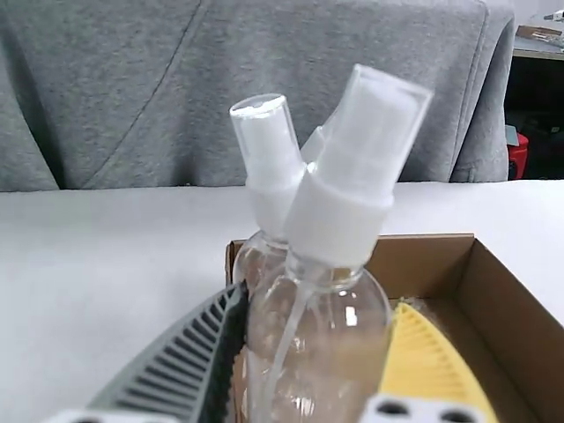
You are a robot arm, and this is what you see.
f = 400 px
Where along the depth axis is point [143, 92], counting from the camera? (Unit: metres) 0.327
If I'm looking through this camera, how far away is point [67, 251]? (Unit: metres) 0.289
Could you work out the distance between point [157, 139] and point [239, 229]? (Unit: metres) 0.113
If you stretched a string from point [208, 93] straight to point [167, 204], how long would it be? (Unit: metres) 0.103
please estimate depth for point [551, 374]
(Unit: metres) 0.197
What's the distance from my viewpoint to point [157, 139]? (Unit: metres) 0.359
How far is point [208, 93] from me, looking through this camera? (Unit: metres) 0.337
